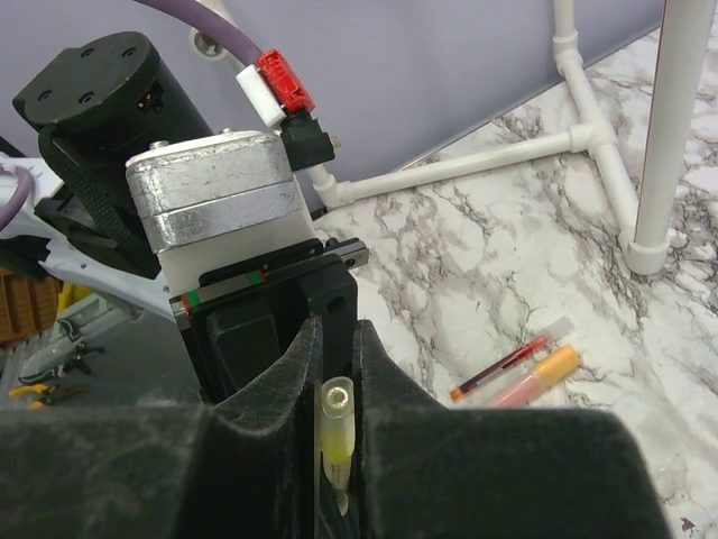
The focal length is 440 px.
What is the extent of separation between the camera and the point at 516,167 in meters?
0.581

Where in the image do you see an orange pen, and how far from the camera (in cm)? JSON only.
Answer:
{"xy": [541, 376], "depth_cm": 40.9}

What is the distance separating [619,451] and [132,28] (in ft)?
1.919

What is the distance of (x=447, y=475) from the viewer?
0.031 meters

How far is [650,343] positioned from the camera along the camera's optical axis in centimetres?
40.5

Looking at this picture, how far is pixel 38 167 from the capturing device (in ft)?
0.985

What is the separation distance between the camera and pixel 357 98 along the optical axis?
61.5 cm

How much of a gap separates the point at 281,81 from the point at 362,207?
525 millimetres

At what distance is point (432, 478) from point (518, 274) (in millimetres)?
495

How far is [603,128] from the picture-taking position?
0.522 m

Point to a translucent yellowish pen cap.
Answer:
(338,427)

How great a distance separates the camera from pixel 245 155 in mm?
115

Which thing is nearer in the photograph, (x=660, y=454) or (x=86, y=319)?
(x=660, y=454)

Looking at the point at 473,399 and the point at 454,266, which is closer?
the point at 473,399

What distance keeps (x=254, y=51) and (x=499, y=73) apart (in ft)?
2.030

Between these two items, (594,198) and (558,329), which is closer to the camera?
(558,329)

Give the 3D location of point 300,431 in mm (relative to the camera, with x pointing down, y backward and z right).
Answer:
(27, -74, -11)

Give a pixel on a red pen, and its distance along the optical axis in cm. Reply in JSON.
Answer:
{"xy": [506, 363], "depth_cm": 43.8}

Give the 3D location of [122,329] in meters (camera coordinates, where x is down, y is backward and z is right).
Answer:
(0.092, -0.709, -0.389)

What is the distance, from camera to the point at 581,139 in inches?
21.04
